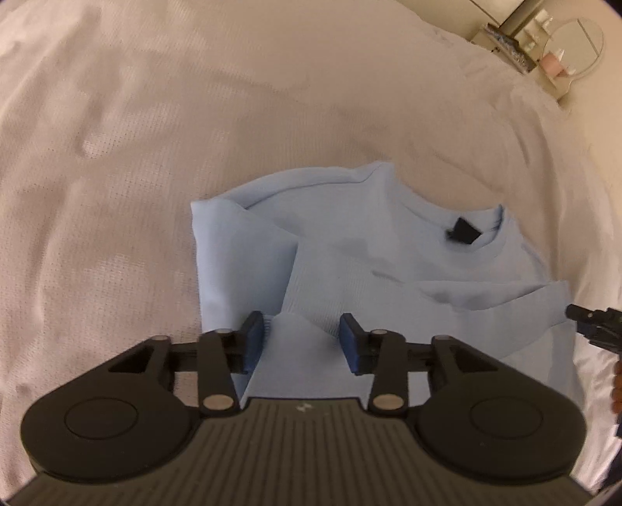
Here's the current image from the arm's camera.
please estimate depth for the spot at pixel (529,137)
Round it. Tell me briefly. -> Estimated at 0.44 metres.
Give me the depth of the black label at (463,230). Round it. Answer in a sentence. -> Its depth is about 0.24 metres.
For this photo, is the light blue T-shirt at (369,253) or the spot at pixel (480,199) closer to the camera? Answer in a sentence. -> The light blue T-shirt at (369,253) sits closer.
